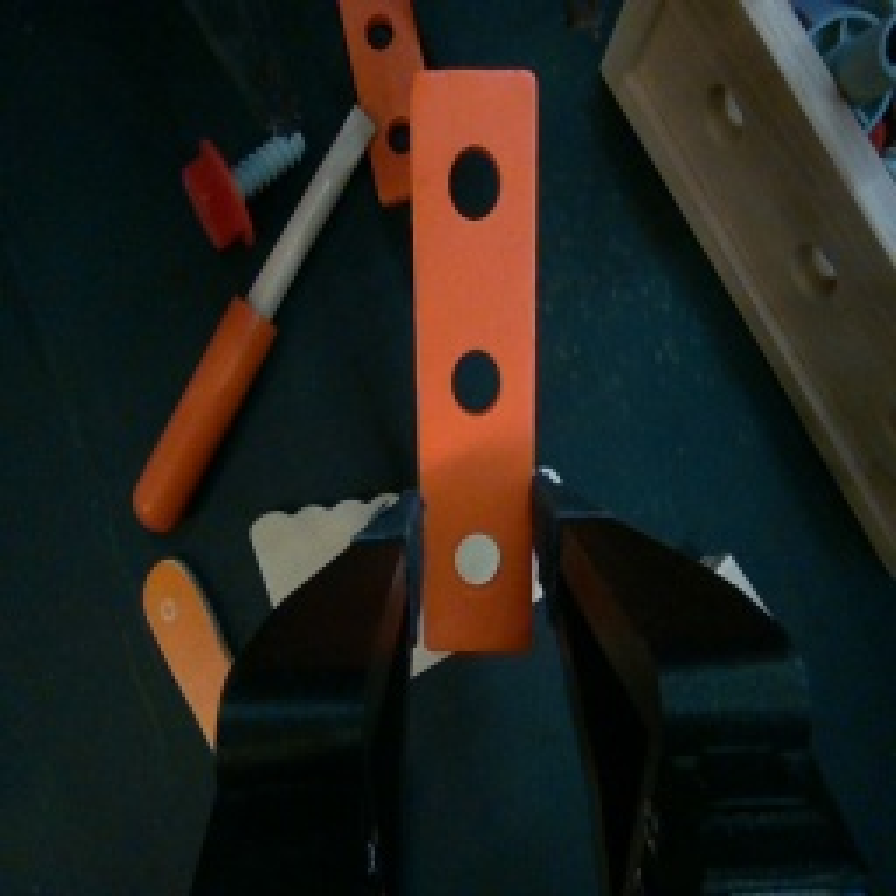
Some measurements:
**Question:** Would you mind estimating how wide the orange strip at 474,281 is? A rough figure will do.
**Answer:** Measured across, the orange strip at 474,281 comes to 0.03 m.

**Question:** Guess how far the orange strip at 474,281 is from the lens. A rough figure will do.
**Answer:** By my estimate, the orange strip at 474,281 is 0.13 m from the camera.

